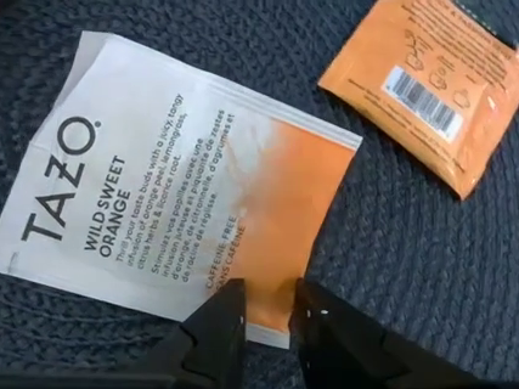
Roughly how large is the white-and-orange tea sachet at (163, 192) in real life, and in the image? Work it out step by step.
True span ≈ 8.9 cm
Edge pixels: (29, 144), (313, 246)
Apparent span = √((313 − 29)² + (246 − 144)²) = 302 px
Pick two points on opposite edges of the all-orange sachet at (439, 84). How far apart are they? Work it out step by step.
True span ≈ 7.0 cm
Edge pixels: (358, 25), (503, 131)
Apparent span = √((503 − 358)² + (131 − 25)²) = 180 px
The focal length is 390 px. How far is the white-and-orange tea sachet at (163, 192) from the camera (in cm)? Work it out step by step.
Depth = focal length × true span ÷ apparent span = 390 × 8.9 ÷ 302 = 11.5 cm
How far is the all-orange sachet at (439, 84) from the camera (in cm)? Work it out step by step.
Depth = focal length × true span ÷ apparent span = 390 × 7.0 ÷ 180 = 15.2 cm
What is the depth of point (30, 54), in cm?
11.9
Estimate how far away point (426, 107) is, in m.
0.143
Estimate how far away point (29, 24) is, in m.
0.121
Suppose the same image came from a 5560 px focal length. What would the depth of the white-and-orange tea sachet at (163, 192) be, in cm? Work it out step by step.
Depth = focal length × true span ÷ apparent span = 5560 × 8.9 ÷ 302 = 163.9 cm
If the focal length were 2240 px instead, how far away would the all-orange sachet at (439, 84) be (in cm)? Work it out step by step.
Depth = focal length × true span ÷ apparent span = 2240 × 7.0 ÷ 180 = 87.1 cm
